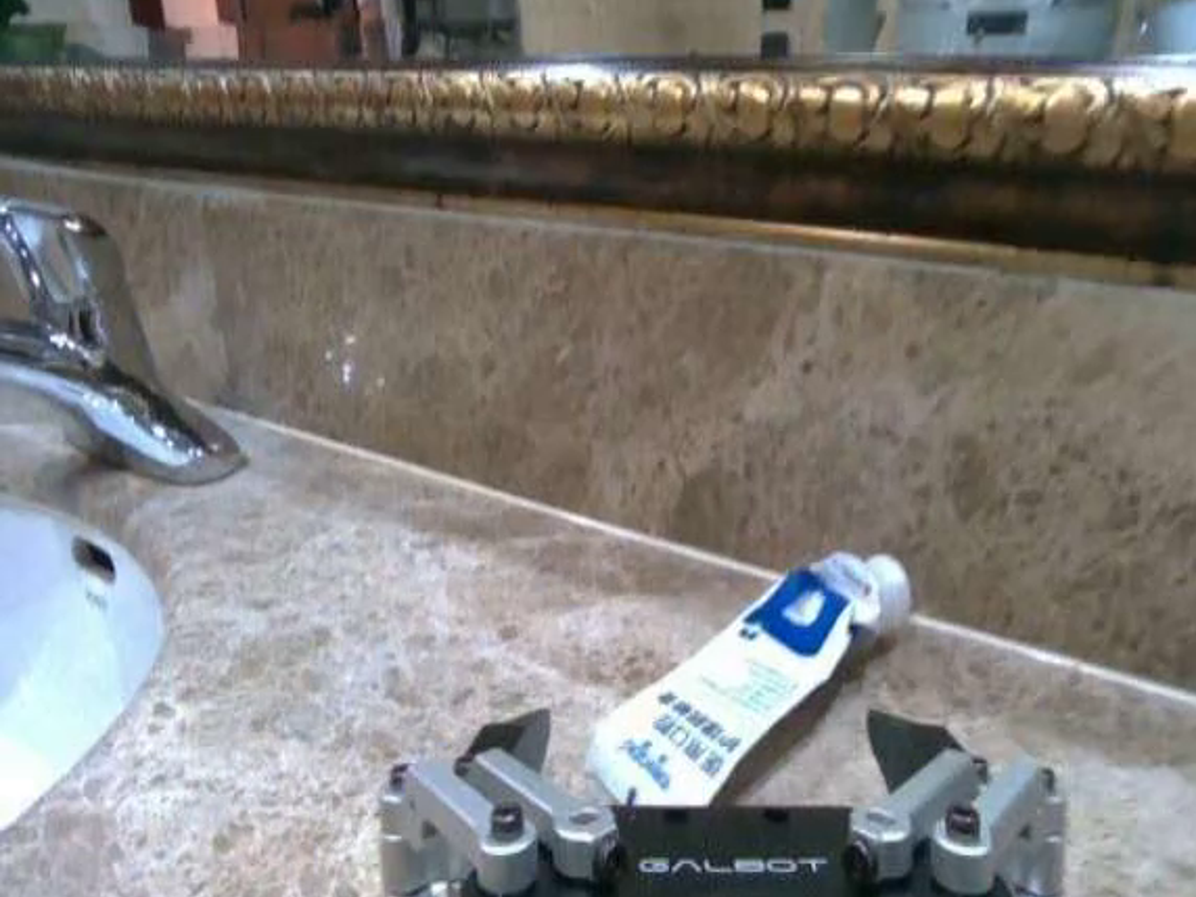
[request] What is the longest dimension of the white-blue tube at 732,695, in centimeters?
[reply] 15.0 cm
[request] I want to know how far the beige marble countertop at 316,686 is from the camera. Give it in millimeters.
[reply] 277 mm
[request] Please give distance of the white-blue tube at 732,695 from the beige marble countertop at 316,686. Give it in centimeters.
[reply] 17.0 cm
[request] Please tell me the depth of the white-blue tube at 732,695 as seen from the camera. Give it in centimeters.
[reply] 24.8 cm
